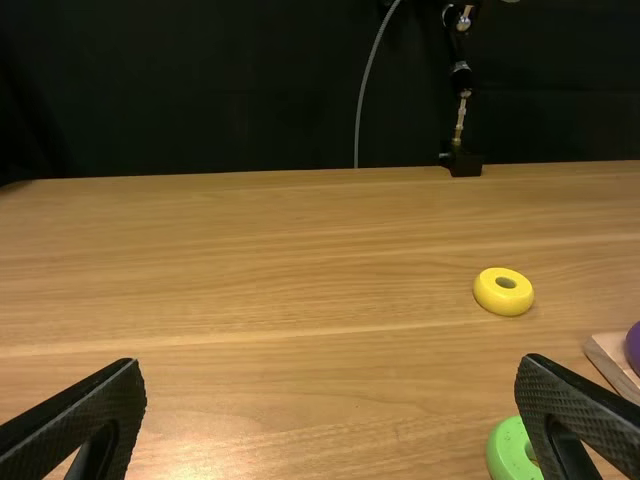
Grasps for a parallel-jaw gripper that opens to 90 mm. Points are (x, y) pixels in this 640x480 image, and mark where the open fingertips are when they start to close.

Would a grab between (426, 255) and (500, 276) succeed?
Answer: No

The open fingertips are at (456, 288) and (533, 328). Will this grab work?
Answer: No

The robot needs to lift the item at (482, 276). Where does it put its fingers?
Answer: [[460, 285], [545, 311]]

